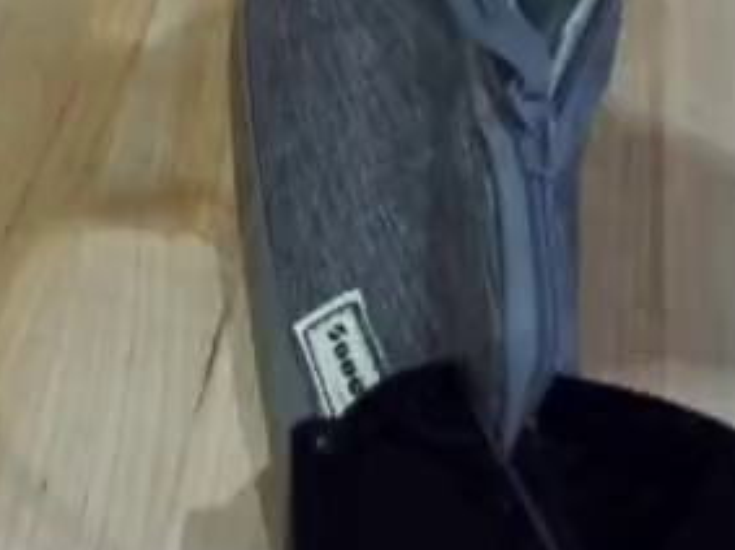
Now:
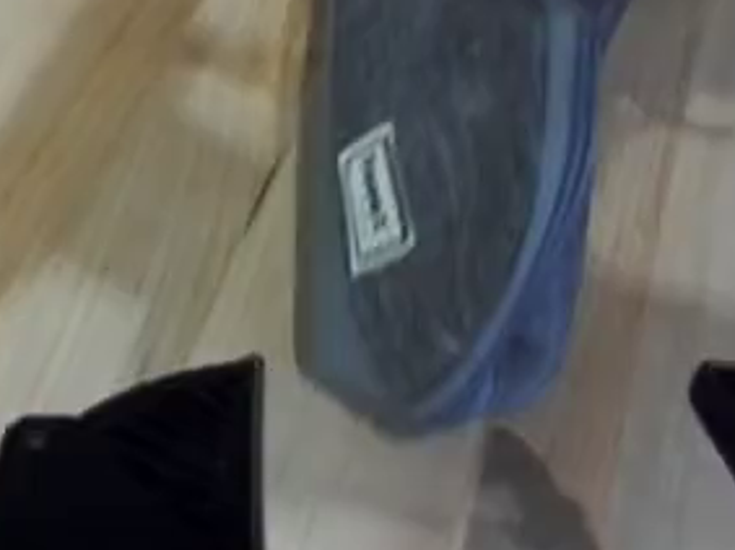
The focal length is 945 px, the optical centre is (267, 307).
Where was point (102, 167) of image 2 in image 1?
[24, 365]
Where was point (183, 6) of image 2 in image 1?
[90, 159]
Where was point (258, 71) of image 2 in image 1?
[186, 217]
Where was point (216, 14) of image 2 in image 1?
[130, 160]
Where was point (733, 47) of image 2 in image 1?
[702, 84]
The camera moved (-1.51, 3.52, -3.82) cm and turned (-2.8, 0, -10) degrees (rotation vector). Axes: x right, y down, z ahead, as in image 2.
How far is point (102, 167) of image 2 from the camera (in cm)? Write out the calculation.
Same point in image 1: (24, 365)
Lens distortion: small
With the camera's turn undone = (24, 365) rotated by (2.8, 0, 10) degrees = (22, 276)
Parallax in y = 276 − 167 = 109 px
Pixels from centre = 276 − 307 = -31 px
Depth = (focal length × move down − pixels from centre × move ahead) ÷ parallax = (945 × 3.52 − (-31) × (-3.82)) ÷ 109 = (3326.4 − 118.42) ÷ 109 = 3207.98 ÷ 109 = 29.4 cm
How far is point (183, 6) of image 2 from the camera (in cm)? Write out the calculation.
Same point in image 1: (90, 159)
Lens distortion: small
With the camera's turn undone = (90, 159) rotated by (2.8, 0, 10) degrees = (121, 83)
Parallax in y = 83 − 6 = 77 px
Pixels from centre = 83 − 307 = -224 px
Depth = (focal length × move down − pixels from centre × move ahead) ÷ parallax = (945 × 3.52 − (-224) × (-3.82)) ÷ 77 = (3326.4 − 855.68) ÷ 77 = 2470.72 ÷ 77 = 32.1 cm
